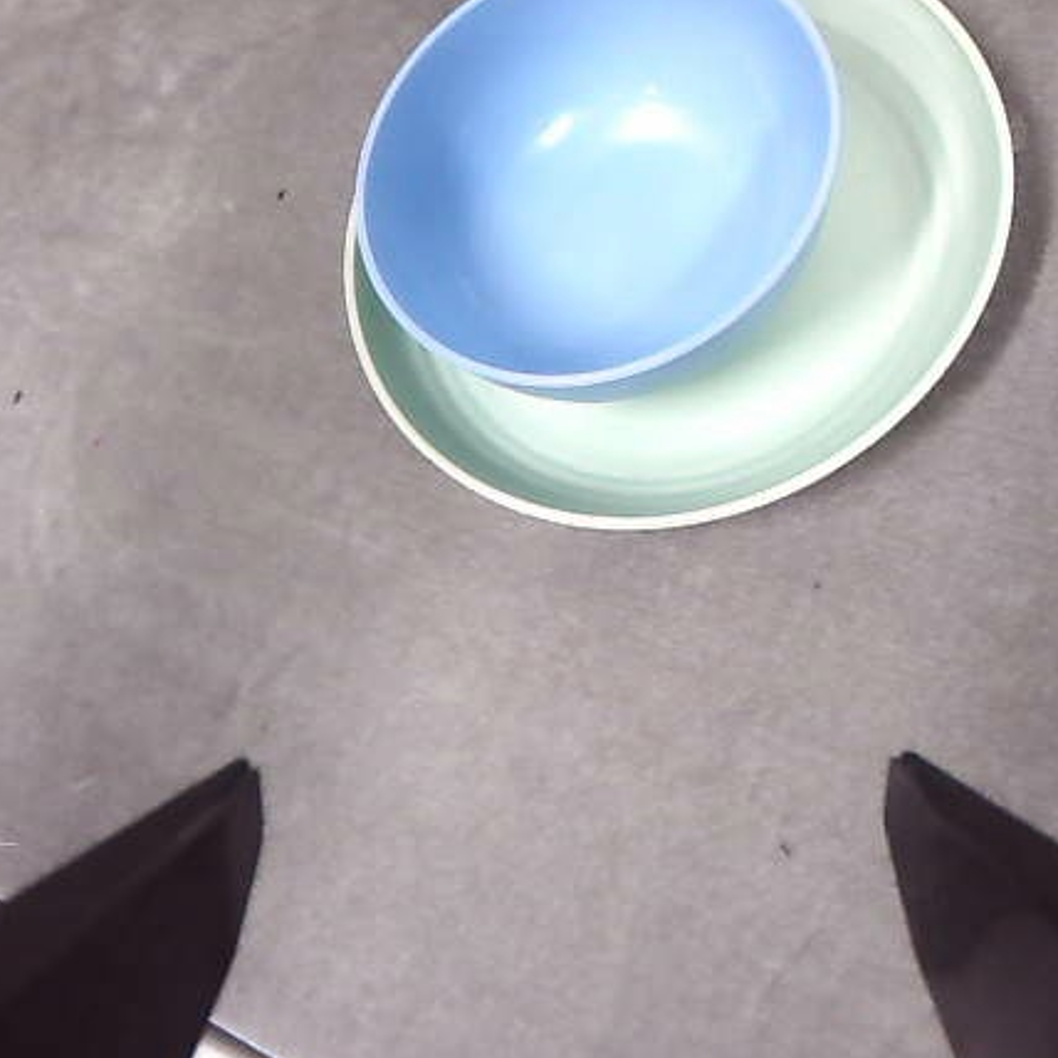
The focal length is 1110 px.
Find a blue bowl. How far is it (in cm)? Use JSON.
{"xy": [594, 176], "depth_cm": 37.7}
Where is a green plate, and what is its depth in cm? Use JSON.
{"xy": [881, 307], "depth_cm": 33.1}
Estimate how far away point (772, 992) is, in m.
0.287
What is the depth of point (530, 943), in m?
0.307
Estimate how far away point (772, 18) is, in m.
0.319
